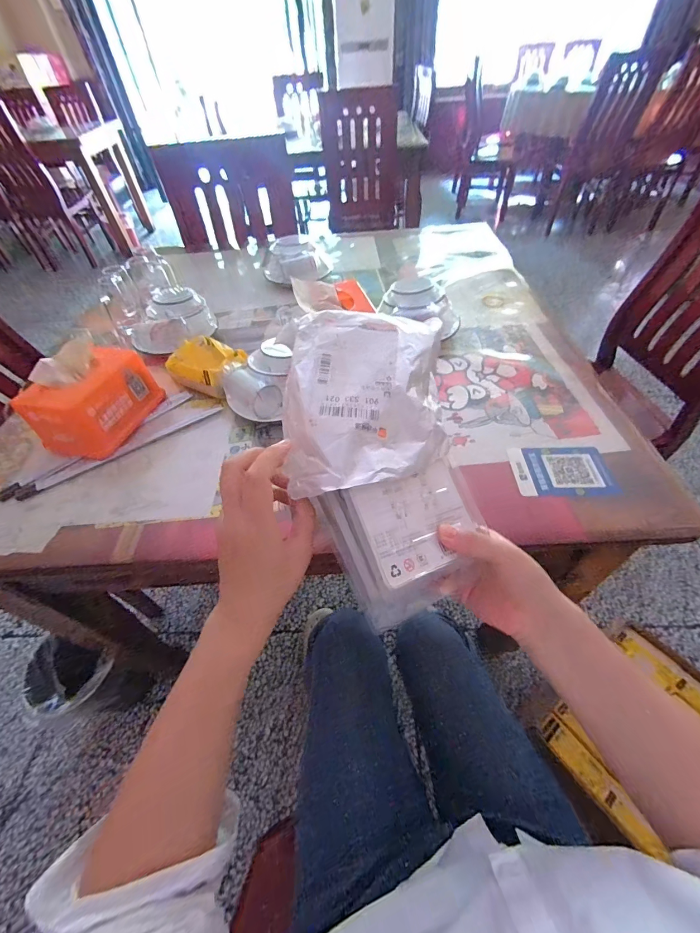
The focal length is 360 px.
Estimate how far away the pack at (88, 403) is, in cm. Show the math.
Edges: (40, 442), (147, 367)
True span: about 19.4 cm
Span in pixels = sqrt((147 - 40)^2 + (442 - 367)^2) = 131 px
Distance = focal length * true span / span in pixels = 360 * 19.4 / 131 = 53.3 cm
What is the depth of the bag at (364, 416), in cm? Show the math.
Edges: (343, 310), (343, 489)
True span: about 16.7 cm
Span in pixels = 489 - 310 = 179 px
Distance = focal length * true span / span in pixels = 360 * 16.7 / 179 = 33.6 cm
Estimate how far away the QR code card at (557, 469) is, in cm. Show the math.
Edges: (512, 472), (608, 471)
True span: about 12.5 cm
Span in pixels = sqrt((608 - 512)^2 + (472 - 471)^2) = 96 px
Distance = focal length * true span / span in pixels = 360 * 12.5 / 96 = 46.9 cm
